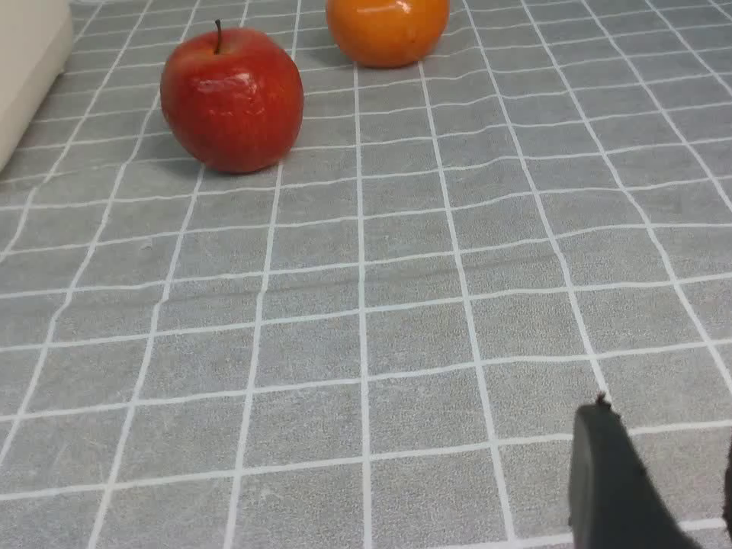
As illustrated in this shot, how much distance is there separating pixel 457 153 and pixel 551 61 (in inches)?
5.46

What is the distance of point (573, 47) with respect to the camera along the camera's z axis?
0.511 meters

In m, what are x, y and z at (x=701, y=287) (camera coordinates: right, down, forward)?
(0.151, 0.006, 0.305)

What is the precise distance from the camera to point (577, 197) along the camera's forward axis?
1.210 ft

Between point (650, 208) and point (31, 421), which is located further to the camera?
point (650, 208)

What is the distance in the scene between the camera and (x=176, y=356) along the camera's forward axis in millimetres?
313

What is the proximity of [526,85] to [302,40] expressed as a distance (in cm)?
20.1

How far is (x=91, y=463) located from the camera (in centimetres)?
27.4

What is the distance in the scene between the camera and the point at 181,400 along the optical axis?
11.52 inches

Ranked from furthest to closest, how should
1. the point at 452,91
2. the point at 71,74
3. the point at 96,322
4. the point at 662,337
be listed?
1. the point at 71,74
2. the point at 452,91
3. the point at 96,322
4. the point at 662,337

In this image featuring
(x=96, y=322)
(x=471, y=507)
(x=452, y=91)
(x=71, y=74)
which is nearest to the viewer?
(x=471, y=507)

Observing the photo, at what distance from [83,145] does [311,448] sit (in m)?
0.307

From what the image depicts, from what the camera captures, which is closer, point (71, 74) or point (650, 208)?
point (650, 208)

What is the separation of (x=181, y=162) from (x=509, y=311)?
0.243 m

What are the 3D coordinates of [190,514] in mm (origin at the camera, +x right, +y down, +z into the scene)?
(-62, 86, 250)

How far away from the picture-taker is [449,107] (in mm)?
462

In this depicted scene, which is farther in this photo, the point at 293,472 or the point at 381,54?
the point at 381,54

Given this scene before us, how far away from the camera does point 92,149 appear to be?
46.9cm

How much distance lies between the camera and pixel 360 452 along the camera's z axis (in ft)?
0.856

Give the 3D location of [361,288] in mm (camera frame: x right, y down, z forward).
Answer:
(-2, 7, 330)

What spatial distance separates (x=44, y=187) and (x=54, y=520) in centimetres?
24.4

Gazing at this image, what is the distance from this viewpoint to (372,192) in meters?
0.394

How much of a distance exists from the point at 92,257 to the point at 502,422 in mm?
238
